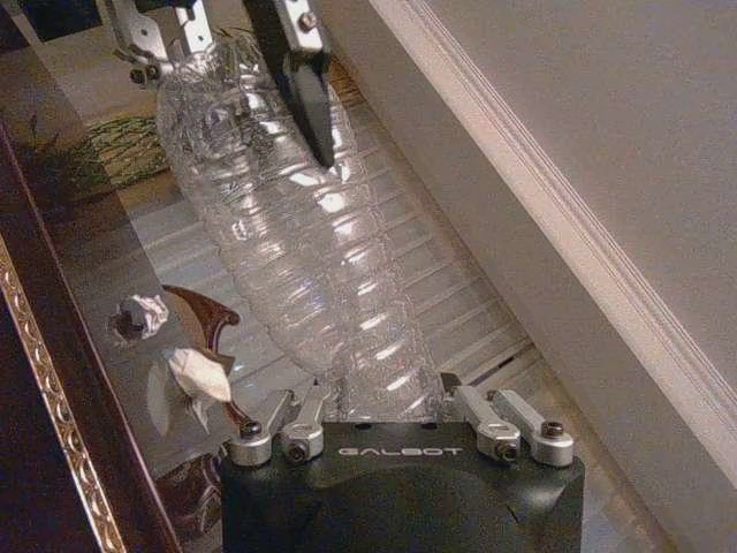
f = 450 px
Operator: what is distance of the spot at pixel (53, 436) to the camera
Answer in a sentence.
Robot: From where the picture was taken, the spot at pixel (53, 436) is about 0.29 metres away.
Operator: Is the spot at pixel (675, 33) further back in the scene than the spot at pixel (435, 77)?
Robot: no
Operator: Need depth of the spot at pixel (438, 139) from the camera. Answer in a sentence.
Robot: The spot at pixel (438, 139) is at a depth of 2.55 metres.
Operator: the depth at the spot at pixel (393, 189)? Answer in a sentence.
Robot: The camera sees the spot at pixel (393, 189) at a depth of 3.13 metres.
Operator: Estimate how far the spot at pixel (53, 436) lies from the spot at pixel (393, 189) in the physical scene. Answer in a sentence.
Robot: The estimated distance from the spot at pixel (53, 436) to the spot at pixel (393, 189) is 2.96 metres.
